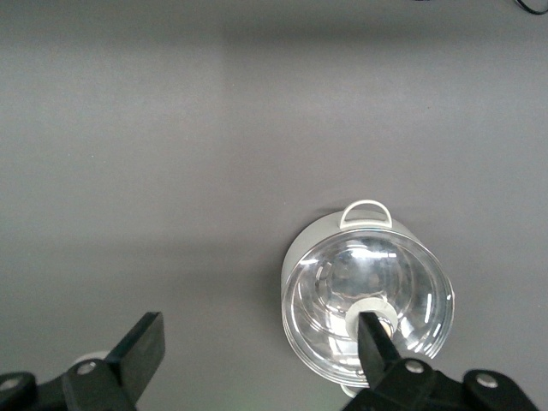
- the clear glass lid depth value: 56 cm
